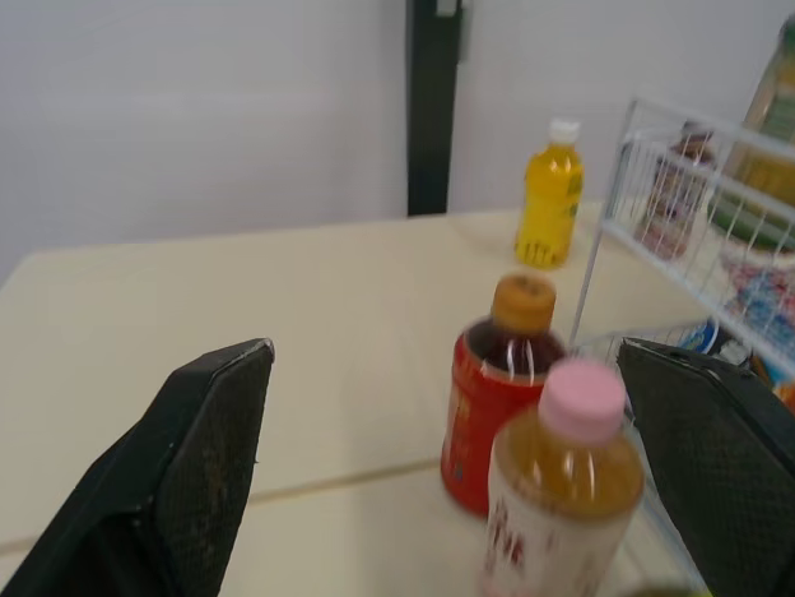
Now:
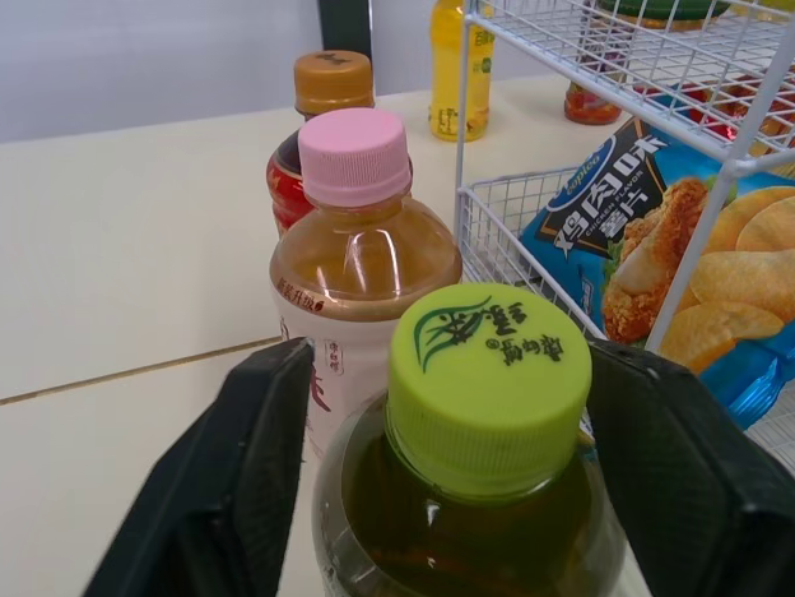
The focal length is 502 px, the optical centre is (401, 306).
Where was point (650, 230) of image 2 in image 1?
hidden
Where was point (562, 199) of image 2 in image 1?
hidden
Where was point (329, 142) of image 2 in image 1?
[572, 398]
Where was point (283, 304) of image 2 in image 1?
[510, 498]
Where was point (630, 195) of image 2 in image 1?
hidden
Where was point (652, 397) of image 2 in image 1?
on the gripper
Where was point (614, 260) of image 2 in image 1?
hidden
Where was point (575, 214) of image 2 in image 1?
hidden
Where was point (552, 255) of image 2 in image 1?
hidden
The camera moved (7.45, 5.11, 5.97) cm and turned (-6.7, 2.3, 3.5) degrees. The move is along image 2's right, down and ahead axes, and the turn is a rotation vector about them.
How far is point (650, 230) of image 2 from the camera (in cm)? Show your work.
Same point in image 1: hidden, so can't triangulate
Estimated depth ≈ 21.8 cm
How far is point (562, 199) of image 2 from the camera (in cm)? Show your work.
Same point in image 1: hidden, so can't triangulate
Estimated depth ≈ 27.9 cm
